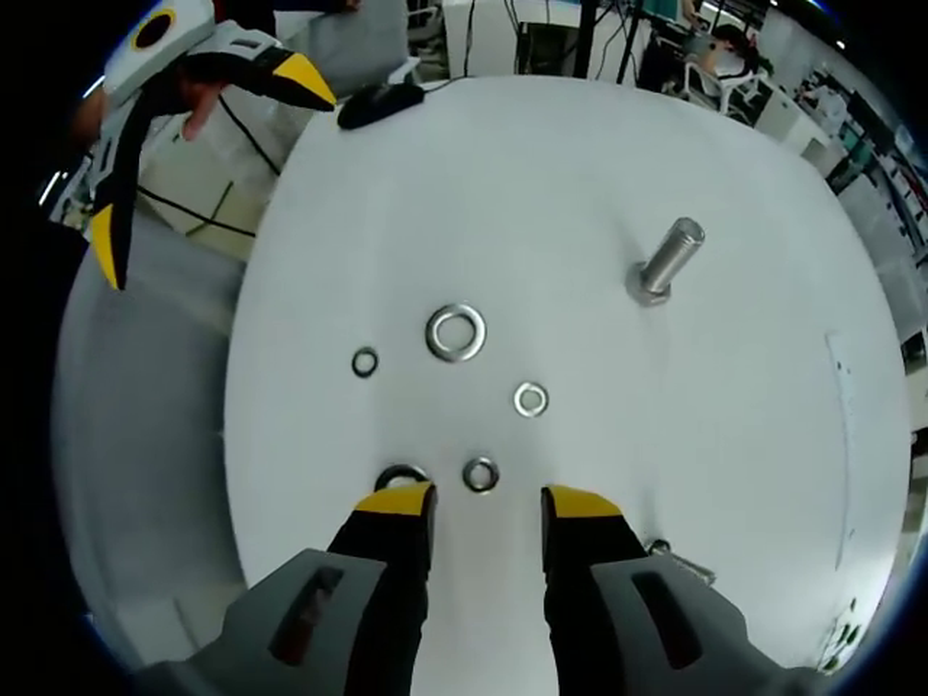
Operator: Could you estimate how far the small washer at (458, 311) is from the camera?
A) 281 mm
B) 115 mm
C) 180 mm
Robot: C) 180 mm
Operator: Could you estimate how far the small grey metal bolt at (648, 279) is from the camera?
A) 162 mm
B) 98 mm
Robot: A) 162 mm
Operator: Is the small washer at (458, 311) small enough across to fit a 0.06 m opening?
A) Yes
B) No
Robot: A) Yes
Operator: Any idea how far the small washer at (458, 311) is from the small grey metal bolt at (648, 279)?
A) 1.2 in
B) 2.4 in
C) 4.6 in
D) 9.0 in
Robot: C) 4.6 in
